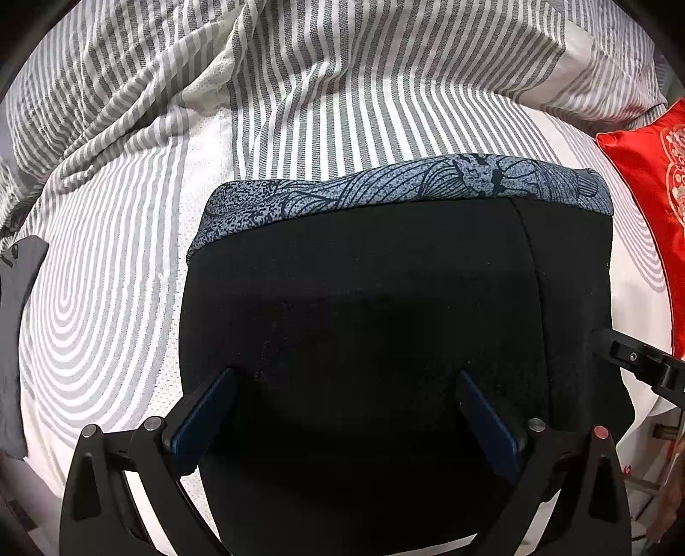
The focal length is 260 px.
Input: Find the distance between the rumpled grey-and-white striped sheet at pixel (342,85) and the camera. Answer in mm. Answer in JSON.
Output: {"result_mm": 214}
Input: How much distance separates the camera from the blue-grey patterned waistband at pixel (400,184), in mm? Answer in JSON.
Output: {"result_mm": 95}
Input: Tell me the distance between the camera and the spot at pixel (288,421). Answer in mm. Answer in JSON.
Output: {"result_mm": 89}
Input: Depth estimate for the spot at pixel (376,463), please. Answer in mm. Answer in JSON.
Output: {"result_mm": 83}
